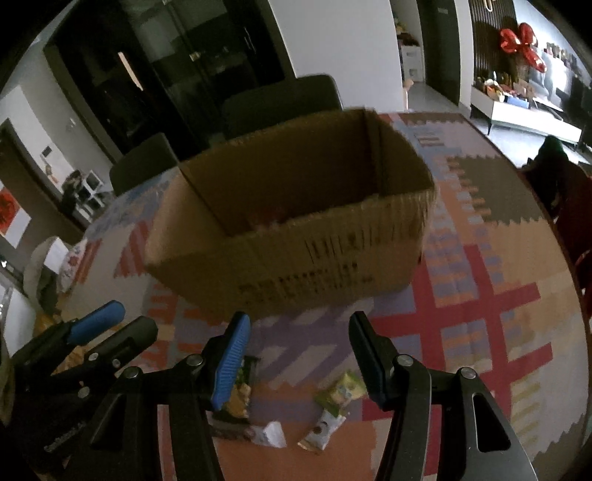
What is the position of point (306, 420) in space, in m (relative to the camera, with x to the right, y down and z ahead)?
(0.007, 0.173, 0.194)

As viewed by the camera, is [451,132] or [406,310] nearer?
[406,310]

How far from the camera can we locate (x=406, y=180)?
0.556 ft

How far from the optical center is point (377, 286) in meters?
0.223

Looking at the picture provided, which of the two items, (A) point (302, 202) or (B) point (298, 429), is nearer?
(B) point (298, 429)

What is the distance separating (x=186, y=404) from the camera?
0.176 ft

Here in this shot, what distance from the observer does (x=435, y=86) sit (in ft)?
6.674

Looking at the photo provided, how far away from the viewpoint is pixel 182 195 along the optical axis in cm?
23.6

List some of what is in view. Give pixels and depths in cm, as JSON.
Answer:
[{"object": "small pale green wrapped snacks", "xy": [342, 394], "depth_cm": 19.1}]

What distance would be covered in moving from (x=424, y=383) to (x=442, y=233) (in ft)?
0.865

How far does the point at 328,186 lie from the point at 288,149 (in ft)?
0.246

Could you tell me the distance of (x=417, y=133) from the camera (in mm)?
398

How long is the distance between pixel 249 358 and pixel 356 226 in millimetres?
193

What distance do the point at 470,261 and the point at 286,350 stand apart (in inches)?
10.03

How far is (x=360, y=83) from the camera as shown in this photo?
98.2cm

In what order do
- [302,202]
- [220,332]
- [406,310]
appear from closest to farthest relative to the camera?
1. [406,310]
2. [220,332]
3. [302,202]

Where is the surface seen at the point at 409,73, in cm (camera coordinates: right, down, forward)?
(156.5, -257.8, 218.1)

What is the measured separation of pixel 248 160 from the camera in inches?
9.53
